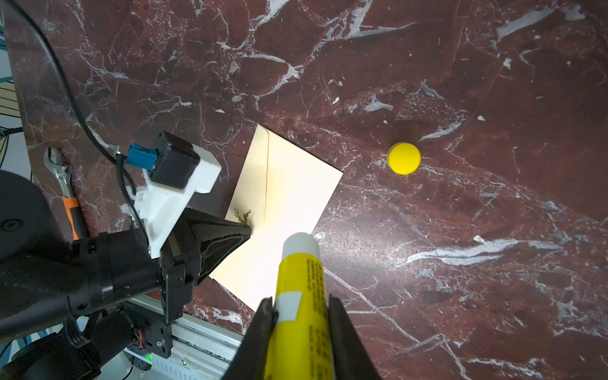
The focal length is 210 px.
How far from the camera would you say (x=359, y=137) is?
21.5cm

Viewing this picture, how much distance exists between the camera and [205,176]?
167 mm

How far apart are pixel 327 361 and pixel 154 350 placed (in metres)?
0.477

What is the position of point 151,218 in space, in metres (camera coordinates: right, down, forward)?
(-0.121, 0.025, 0.176)

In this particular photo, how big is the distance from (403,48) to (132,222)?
0.913 ft

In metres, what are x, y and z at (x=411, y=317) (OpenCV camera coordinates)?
(0.122, 0.131, 0.230)

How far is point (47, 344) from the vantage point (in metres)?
0.288

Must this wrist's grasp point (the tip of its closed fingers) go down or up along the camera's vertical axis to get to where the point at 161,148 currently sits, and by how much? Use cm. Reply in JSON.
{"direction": "up", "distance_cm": 7.6}

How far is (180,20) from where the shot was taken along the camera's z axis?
0.259 meters

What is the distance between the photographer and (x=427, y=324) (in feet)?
0.739

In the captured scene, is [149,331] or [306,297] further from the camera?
[149,331]

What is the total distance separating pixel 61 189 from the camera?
0.410 meters

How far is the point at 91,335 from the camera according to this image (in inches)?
13.10

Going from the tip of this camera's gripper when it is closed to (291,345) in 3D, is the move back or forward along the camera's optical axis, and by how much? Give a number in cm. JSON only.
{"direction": "back", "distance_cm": 2.7}

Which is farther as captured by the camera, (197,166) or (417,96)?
(417,96)

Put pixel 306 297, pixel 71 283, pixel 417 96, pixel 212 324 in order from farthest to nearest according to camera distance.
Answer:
1. pixel 212 324
2. pixel 417 96
3. pixel 71 283
4. pixel 306 297

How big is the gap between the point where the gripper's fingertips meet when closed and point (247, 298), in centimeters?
23.8

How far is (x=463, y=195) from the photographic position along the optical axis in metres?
0.195

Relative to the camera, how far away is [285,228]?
260 millimetres

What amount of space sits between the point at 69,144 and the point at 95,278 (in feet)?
1.189

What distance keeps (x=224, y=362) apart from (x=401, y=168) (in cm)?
37.6

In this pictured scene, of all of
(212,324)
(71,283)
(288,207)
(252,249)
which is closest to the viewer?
(71,283)

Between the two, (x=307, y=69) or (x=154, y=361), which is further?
(x=154, y=361)

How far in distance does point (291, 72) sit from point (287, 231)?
16.7 centimetres

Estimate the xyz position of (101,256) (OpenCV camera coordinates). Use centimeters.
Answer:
(-15.0, 4.9, 16.3)

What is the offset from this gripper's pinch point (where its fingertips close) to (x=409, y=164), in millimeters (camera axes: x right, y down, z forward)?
(94, -68, 87)

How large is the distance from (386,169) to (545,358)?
21.4 centimetres
